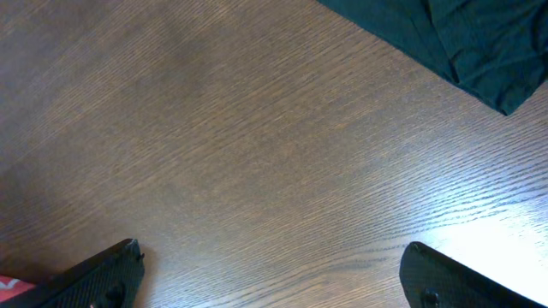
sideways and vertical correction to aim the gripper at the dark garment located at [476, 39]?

16.5cm to the right; 6.2cm up

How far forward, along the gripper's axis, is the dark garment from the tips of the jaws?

~17.1cm

